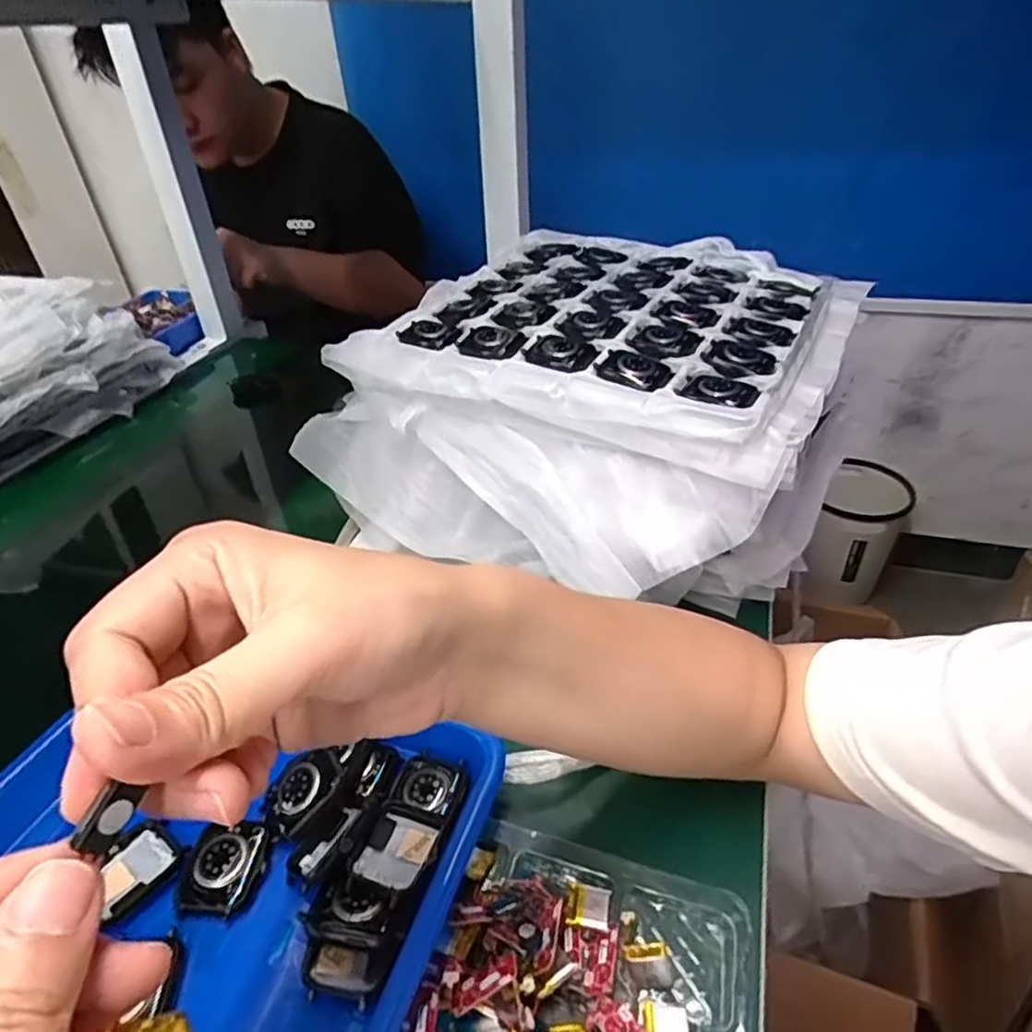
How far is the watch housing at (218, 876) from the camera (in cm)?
31.0
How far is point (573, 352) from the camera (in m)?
0.487
